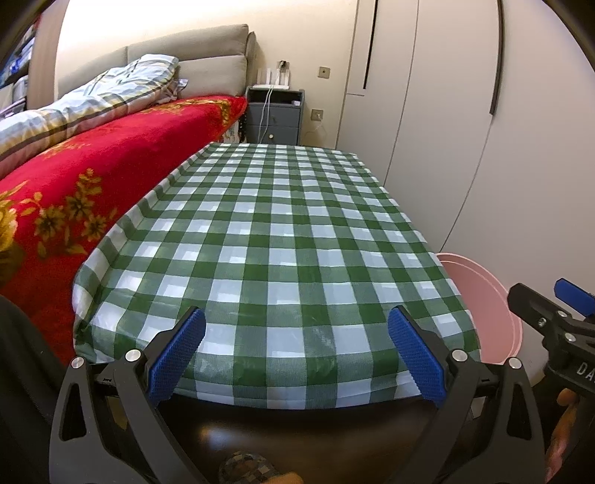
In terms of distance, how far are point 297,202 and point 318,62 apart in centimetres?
149.9

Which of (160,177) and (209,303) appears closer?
(209,303)

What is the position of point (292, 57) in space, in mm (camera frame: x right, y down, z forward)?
(-37, -1300, 1224)

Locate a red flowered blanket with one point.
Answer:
(74,186)

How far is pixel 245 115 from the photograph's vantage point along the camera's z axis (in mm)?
1147

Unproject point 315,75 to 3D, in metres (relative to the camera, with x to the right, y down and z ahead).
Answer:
(0.122, -1.198, 1.319)

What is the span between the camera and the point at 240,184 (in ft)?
1.414

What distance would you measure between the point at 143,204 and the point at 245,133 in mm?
1054

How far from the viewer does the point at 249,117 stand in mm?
1166

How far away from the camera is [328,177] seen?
50.8 centimetres

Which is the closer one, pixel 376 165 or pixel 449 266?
pixel 449 266

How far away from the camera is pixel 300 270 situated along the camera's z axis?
0.263 meters

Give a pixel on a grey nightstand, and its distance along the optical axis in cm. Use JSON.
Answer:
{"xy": [273, 117], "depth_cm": 119.5}

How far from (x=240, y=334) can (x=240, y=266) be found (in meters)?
0.089

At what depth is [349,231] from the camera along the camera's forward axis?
1.116ft

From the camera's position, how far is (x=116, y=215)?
254 millimetres

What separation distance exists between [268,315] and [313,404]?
94mm

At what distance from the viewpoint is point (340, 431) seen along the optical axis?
0.508ft

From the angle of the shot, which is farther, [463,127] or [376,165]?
[376,165]
